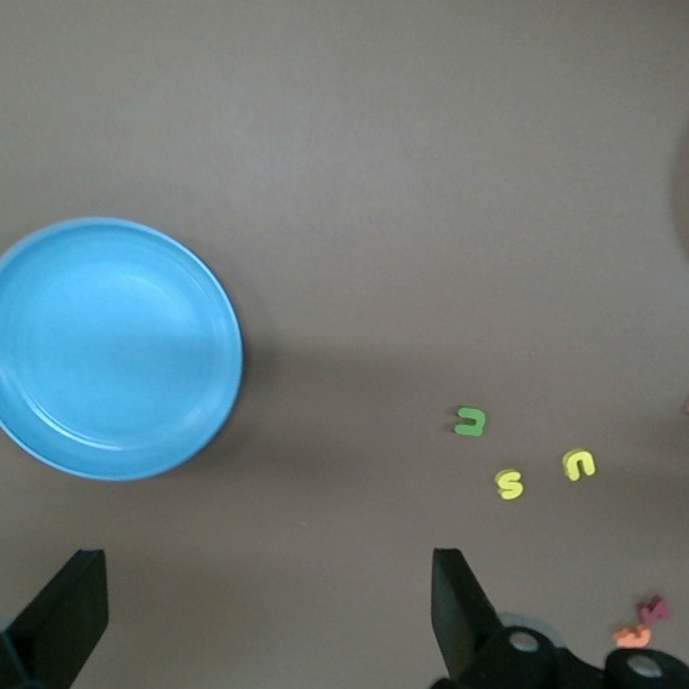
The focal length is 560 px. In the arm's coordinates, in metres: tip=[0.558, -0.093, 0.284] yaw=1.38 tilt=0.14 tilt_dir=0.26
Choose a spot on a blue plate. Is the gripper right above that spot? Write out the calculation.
Blue plate: pixel (105, 336)
Where the gripper would land: (270, 352)
Offset right in the image ≈ -0.127 m
Offset up in the image ≈ 0.019 m
Image right, in the arm's axes = (cos(yaw), sin(yaw)) = (cos(1.38), sin(1.38)) = (0.190, 0.982)
Image up, in the arm's axes = (-sin(yaw), cos(yaw)) = (-0.982, 0.190)
Move = offset right · image right + offset up · image up = -0.127 · (0.190, 0.982) + 0.019 · (-0.982, 0.190) = (-0.043, -0.121) m
Target = tip + move = (0.558, -0.093) + (-0.043, -0.121) = (0.515, -0.214) m
Distance to move = √((-0.043)² + (-0.121)²) = 0.128 m
Lined up (within 0.02 m)? 0.128 ≥ 0.02, so no
